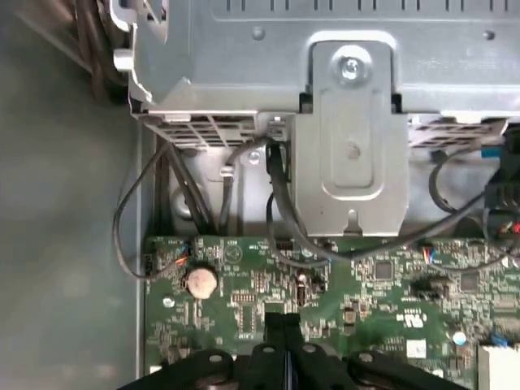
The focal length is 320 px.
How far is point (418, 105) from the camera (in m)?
0.139
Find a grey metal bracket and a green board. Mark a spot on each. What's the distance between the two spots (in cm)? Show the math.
Grey metal bracket: at (349, 164), depth ~ 13.7 cm
Green board: at (367, 304), depth ~ 21.7 cm
Difference in the image plane ~ 9.3 cm
Depth difference = 21.7 - 13.7 = 8.0 cm
Distance = sqrt(difference in the image plane**2 + depth difference**2) = sqrt(9.3**2 + 8.0**2) = 12.3 cm
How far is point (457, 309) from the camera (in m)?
0.216
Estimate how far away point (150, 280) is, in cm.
22.0
